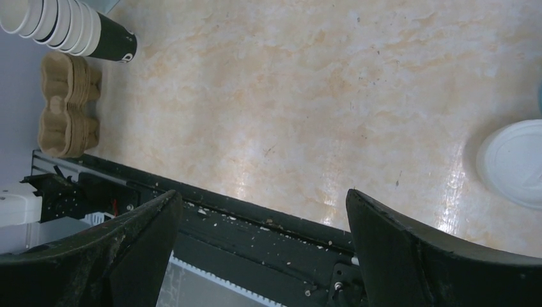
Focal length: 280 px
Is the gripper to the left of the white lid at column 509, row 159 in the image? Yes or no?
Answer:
yes
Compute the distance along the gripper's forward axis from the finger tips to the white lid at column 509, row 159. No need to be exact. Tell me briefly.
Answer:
About 0.10 m, forward only.
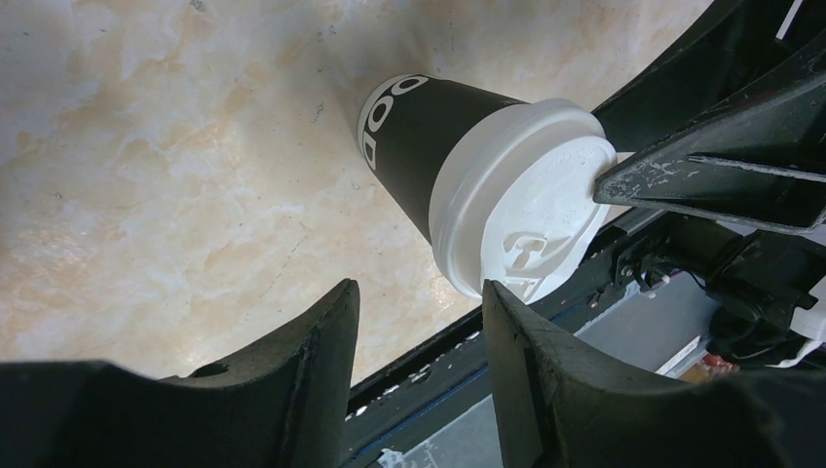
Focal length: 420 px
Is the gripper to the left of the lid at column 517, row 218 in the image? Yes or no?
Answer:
yes
